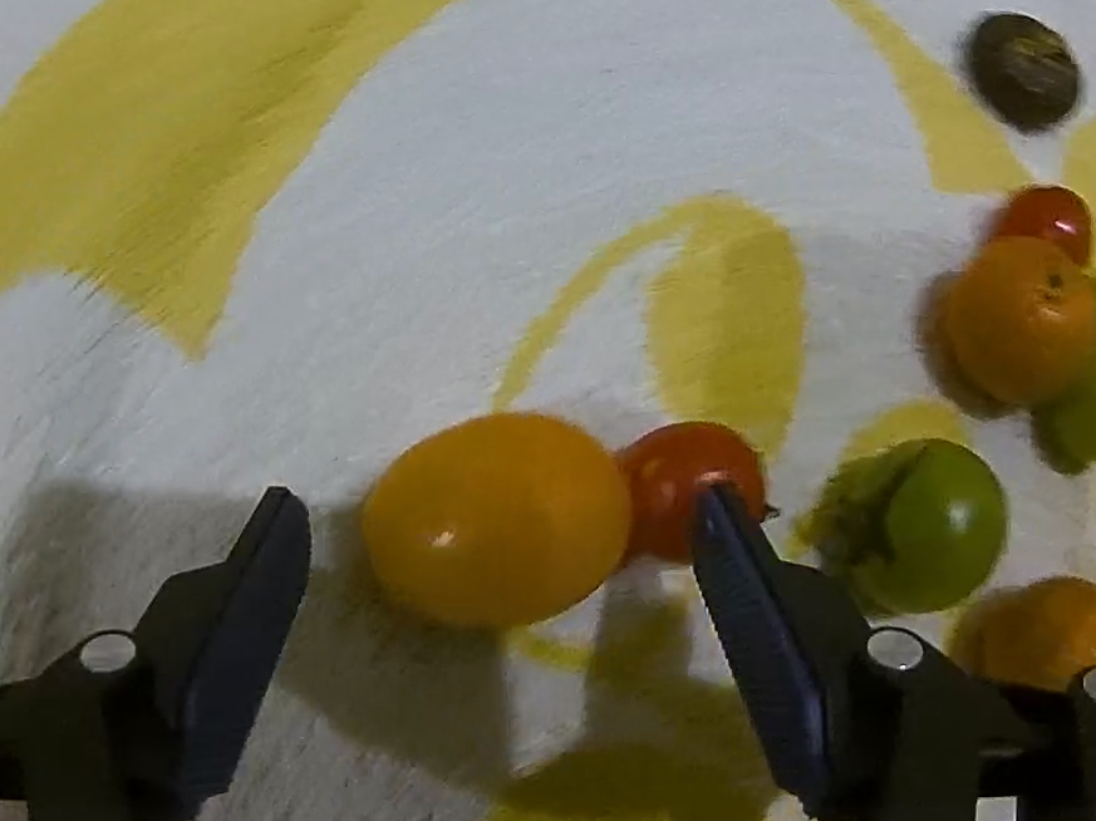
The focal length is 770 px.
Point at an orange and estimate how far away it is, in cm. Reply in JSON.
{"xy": [497, 522], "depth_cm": 10.5}
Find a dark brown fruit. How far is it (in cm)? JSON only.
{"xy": [1021, 63], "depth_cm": 18.0}
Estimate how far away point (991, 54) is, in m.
0.186
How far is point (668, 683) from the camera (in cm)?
12.7
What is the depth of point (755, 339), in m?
0.158
